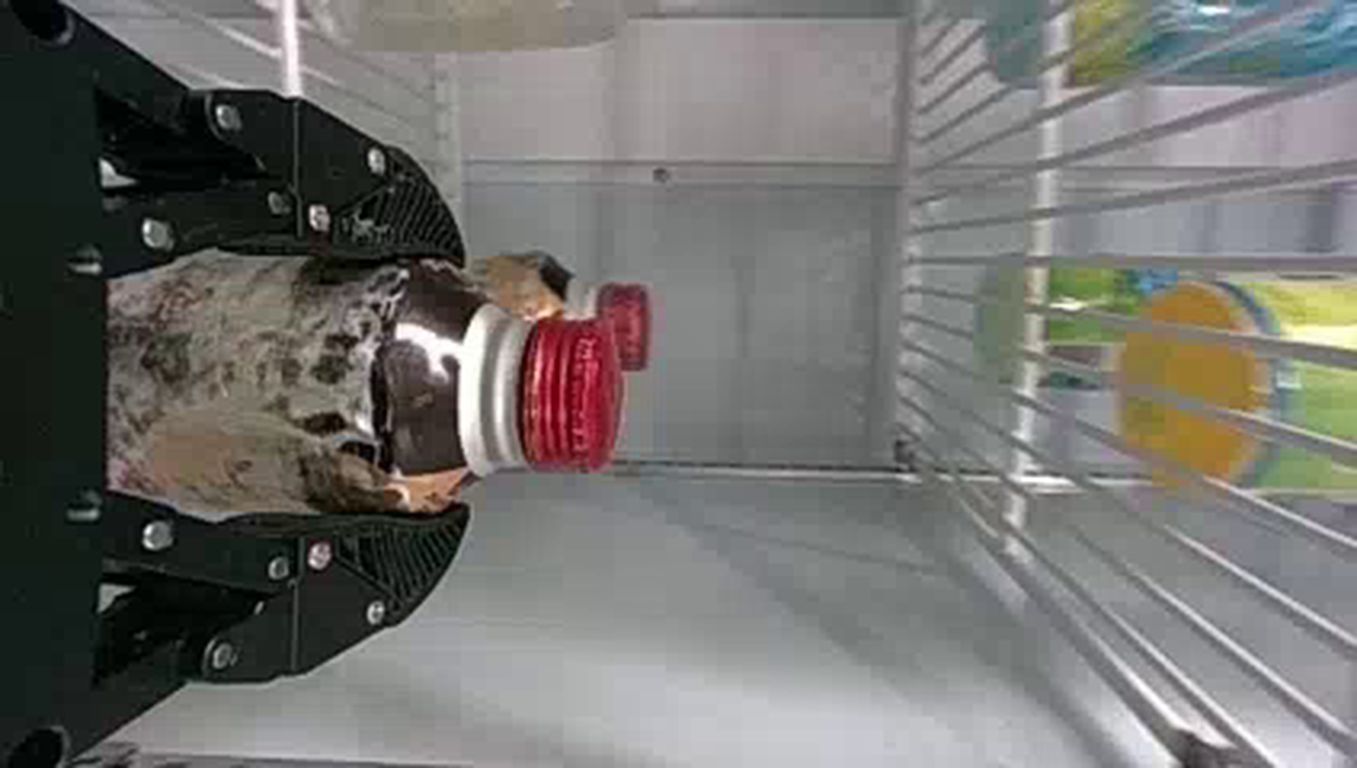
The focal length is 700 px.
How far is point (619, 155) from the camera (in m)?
0.43
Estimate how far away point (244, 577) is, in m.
0.11
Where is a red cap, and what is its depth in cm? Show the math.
Pixel: (571, 372)
Opposite edges: (571, 321), (571, 468)
Apparent size = 468 - 321 = 147 px
True size ≈ 3.6 cm
Distance from the camera = focal length * true size / apparent size = 700 * 3.6 / 147 = 17.1 cm
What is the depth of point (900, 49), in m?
0.41
